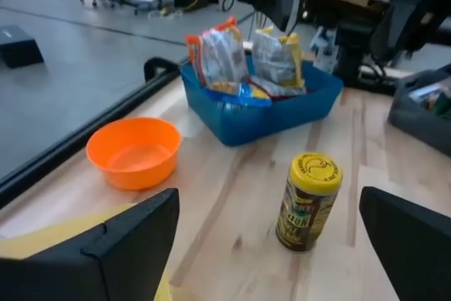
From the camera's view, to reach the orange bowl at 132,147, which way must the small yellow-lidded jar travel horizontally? Left.
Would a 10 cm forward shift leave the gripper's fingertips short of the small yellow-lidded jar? Yes.
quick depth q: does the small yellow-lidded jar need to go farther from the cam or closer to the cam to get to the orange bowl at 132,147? Farther.
